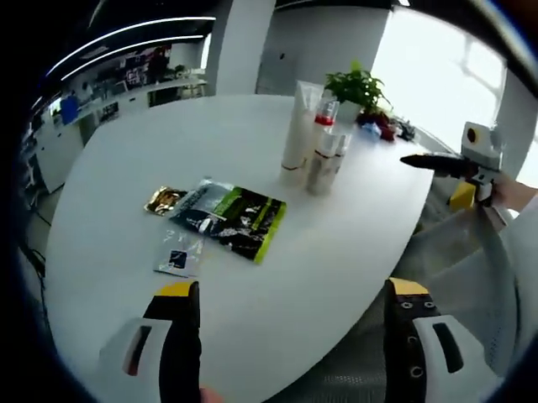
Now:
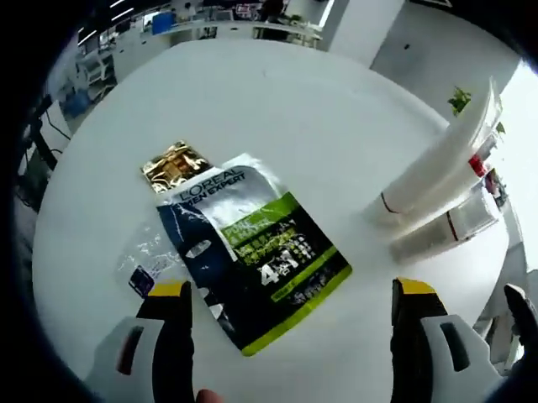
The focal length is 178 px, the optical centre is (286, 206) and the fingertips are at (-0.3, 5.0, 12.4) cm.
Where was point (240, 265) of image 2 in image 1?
[228, 220]
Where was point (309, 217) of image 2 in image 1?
[250, 191]
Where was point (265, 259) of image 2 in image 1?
[239, 214]
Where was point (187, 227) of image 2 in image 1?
[193, 218]
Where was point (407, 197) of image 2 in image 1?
[296, 157]
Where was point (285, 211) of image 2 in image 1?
[237, 193]
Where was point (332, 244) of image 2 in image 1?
[268, 197]
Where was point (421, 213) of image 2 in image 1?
[311, 163]
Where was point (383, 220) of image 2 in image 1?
[293, 179]
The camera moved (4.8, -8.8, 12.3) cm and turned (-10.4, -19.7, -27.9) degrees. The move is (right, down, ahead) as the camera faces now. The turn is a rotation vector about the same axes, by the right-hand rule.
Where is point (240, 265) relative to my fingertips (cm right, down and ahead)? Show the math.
Same point in image 1: (228, 220)
Lens distortion: small
Corrected for the turn = (228, 220) rotated by (10.4, 19.7, 27.9) degrees = (297, 175)
Disparity in y = 175 - 265 = -90 px
Pixels from centre = 175 - 206 = -31 px
Depth = (focal length * move down - pixels from centre * move ahead) / disparity = (178 * (-8.8) - (-31) * 12.3) / (-90) = (-1566.4 - (-381.3)) / (-90) = -1185.1 / (-90) = 13.2 cm
Right of the camera ≈ -3.7 cm
Down from the camera ≈ 4.6 cm
Offset = (right, down, depth) - fingertips = (-3.7, 4.6, 13.2) - (-0.3, 5.0, 12.4) = (-3.4, -0.4, 0.8) cm
Would closing now pinch that exact spot? maybe
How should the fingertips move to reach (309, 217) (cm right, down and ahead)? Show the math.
Same point in image 1: (250, 191)
Lens distortion: small
Corrected for the turn = (250, 191) rotated by (10.4, 19.7, 27.9) degrees = (329, 158)
Disparity in y = 158 - 217 = -59 px
Pixels from centre = 158 - 206 = -48 px
Depth = (focal length * move down - pixels from centre * move ahead) / disparity = (178 * (-8.8) - (-48) * 12.3) / (-59) = (-1566.4 - (-590.4)) / (-59) = -976 / (-59) = 16.5 cm
Right of the camera = (x - centre x) * depth / focal length = (309 - 286) * 16.5 / 178 = 2.1 cm
Down from the camera = (y - centre y) * depth / focal length = (217 - 206) * 16.5 / 178 = 1.0 cm
Offset = (right, down, depth) - fingertips = (2.1, 1.0, 16.5) - (-0.3, 5.0, 12.4) = (2.4, -4.0, 4.1) cm
Would closing now pinch that exact spot? no
